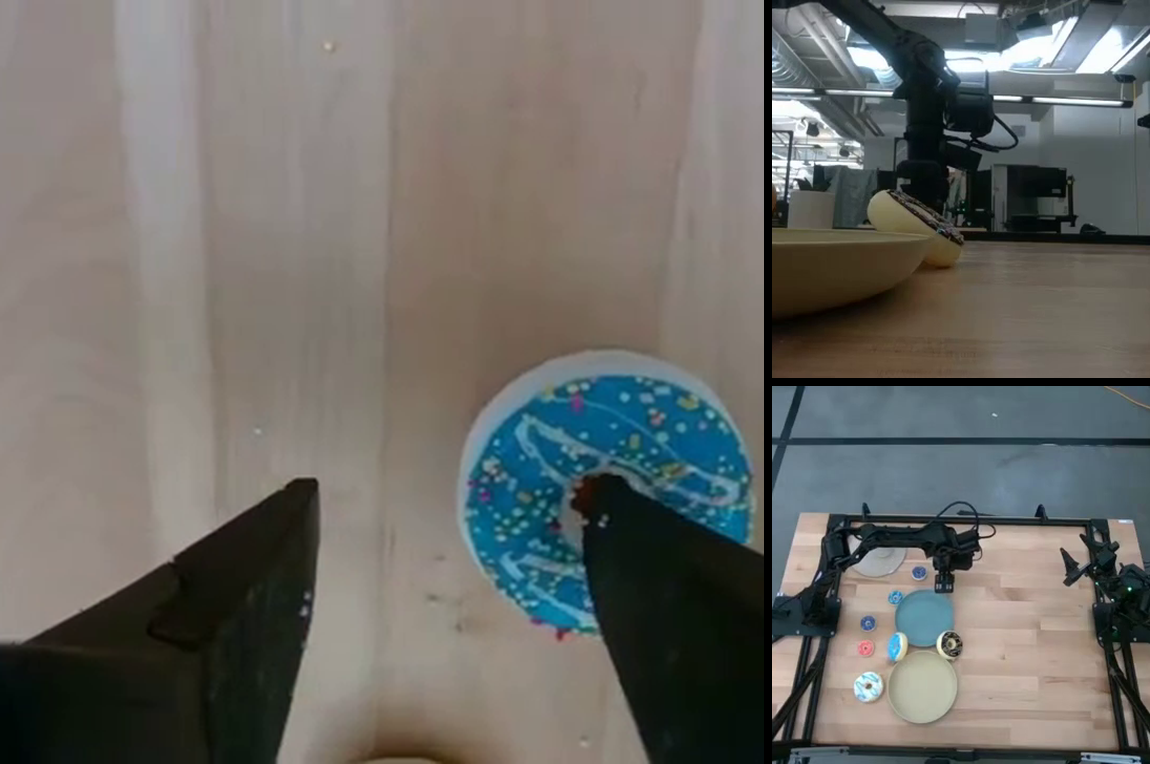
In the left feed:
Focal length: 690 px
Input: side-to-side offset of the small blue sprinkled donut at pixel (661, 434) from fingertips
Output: Right by 3cm.
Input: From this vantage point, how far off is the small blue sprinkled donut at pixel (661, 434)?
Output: Approx. 10cm.
